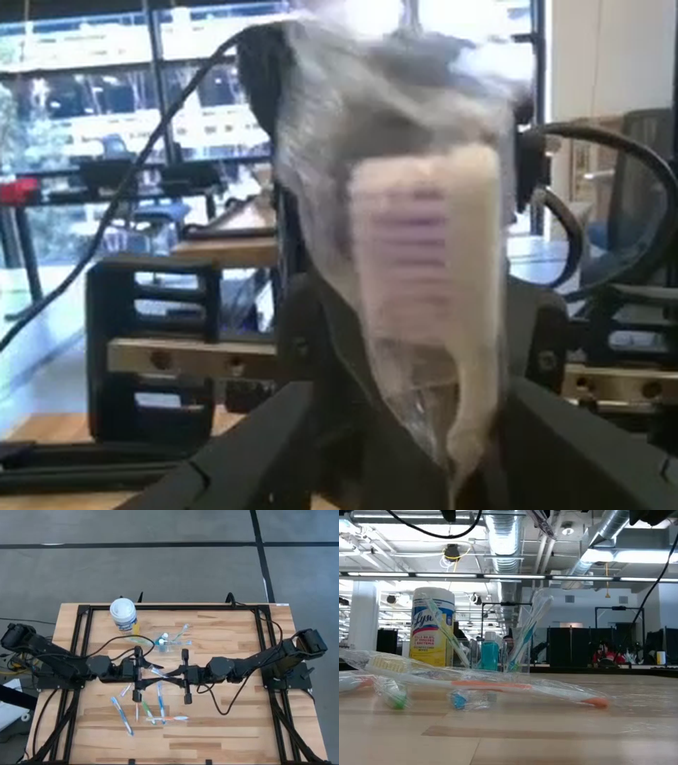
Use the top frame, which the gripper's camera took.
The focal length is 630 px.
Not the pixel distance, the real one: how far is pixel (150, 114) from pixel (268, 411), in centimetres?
470.9 cm

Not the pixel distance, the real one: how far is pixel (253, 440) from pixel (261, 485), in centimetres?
1.3 cm

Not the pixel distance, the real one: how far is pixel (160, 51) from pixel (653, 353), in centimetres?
462.9 cm

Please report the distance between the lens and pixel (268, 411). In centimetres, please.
8.9 cm

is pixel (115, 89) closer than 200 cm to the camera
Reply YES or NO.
NO

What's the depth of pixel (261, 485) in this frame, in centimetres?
6.7 cm

